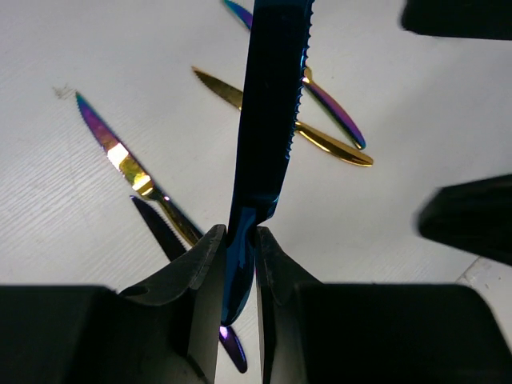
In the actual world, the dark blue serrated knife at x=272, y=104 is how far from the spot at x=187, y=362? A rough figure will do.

3 inches

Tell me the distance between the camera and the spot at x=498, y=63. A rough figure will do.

15 inches

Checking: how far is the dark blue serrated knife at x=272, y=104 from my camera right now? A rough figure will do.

4 inches

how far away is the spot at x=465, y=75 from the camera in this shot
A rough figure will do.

15 inches

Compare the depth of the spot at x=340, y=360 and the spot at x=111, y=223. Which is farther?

The spot at x=111, y=223

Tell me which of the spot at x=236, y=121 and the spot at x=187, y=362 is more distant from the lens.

The spot at x=236, y=121

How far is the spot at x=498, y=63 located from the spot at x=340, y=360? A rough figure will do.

20 inches

